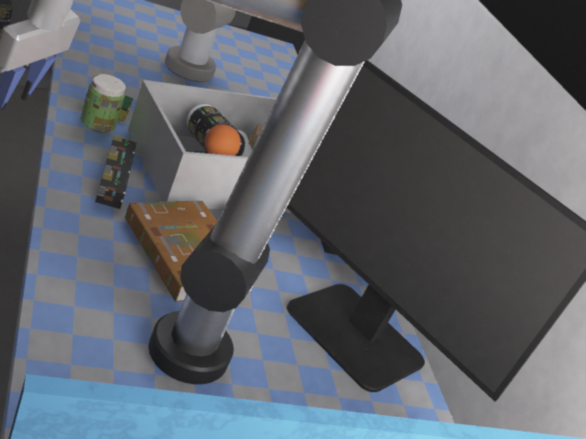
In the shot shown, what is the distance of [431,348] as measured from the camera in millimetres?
1725

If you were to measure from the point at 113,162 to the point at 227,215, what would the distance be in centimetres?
51.3

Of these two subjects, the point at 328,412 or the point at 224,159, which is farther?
the point at 224,159

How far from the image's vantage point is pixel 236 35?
7.517 ft

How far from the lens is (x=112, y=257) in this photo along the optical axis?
1.279m

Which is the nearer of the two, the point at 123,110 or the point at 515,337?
the point at 515,337

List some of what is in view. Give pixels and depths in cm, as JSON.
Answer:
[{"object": "monitor", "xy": [430, 243], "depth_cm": 120.7}, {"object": "box", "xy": [116, 173], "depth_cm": 142.0}]

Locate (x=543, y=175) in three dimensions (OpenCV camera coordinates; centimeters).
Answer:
(47.5, -8.4, 148.5)

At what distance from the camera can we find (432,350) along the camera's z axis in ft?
5.643

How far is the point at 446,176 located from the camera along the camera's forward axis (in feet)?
3.834

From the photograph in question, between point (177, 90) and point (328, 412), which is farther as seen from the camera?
point (177, 90)

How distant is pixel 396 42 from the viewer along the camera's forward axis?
218.4 centimetres

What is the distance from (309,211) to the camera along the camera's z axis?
4.490 ft

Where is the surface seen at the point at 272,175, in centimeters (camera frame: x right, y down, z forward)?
(-2.5, -5.4, 95.2)

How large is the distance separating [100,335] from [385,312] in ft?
1.528

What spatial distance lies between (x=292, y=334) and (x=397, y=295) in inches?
7.26

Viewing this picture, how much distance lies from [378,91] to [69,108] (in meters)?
0.706

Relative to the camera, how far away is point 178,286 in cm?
123.8
